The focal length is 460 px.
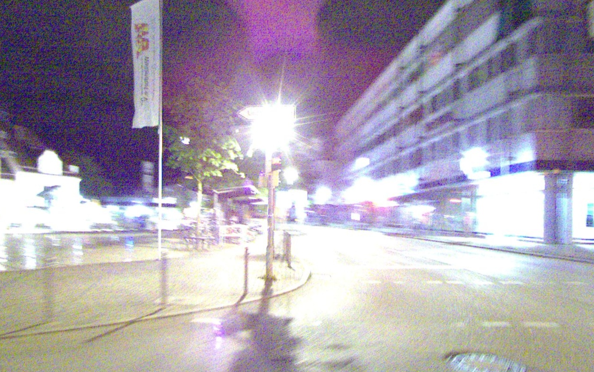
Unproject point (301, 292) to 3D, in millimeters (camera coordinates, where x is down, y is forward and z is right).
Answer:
(1975, 8858, 62)

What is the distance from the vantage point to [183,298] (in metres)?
7.76

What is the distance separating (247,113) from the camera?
11.2 meters

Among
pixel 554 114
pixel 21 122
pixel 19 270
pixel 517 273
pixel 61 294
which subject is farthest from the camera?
pixel 21 122

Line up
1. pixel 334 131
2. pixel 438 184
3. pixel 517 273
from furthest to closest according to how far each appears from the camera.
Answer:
1. pixel 334 131
2. pixel 438 184
3. pixel 517 273

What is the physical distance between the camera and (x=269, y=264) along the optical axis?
11375 mm

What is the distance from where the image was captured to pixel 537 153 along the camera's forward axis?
2423 cm

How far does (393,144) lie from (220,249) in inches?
1225

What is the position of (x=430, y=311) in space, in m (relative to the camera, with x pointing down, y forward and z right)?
(1.88, 7.34, 2.04)

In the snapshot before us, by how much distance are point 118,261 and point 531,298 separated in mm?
9488

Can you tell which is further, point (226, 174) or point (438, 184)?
point (438, 184)

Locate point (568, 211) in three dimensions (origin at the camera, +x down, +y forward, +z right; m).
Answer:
(1.29, 24.90, 13.48)

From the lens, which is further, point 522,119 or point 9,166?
point 9,166

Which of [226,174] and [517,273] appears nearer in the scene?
[517,273]

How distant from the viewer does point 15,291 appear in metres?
7.73

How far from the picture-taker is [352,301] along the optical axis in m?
8.13

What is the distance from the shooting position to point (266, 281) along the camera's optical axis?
392 inches

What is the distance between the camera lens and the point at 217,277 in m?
9.94

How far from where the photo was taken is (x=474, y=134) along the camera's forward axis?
32.4 metres

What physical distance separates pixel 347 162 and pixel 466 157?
3670cm

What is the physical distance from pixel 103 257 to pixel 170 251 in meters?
2.27

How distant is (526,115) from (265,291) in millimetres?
21951

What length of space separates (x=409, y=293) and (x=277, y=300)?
2629 mm
